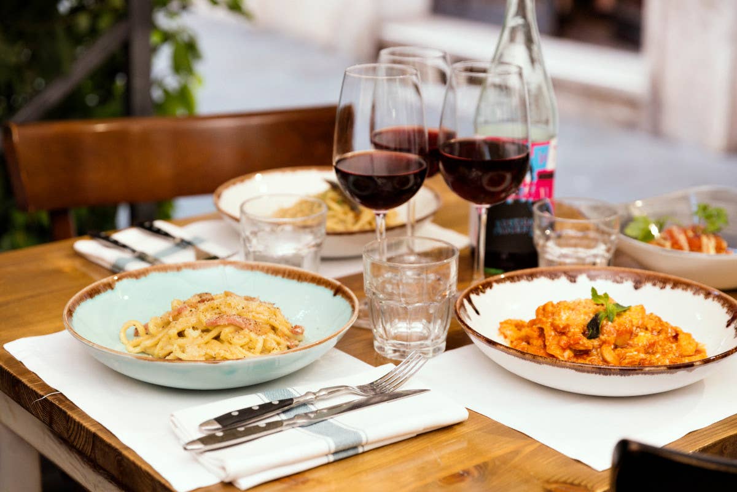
> So how long's the fork located at (321, 393) (metres)?
0.19 m
> Is it the serving bowl located at (214, 278) or the white plate located at (313, 186) that's closer to the camera?
the serving bowl
> What is the longest dimension of the knife located at (292, 422) (metres)?
0.19 m
> Could you tell me how long the serving bowl located at (214, 278) is in the real world (metres)?
0.27 m
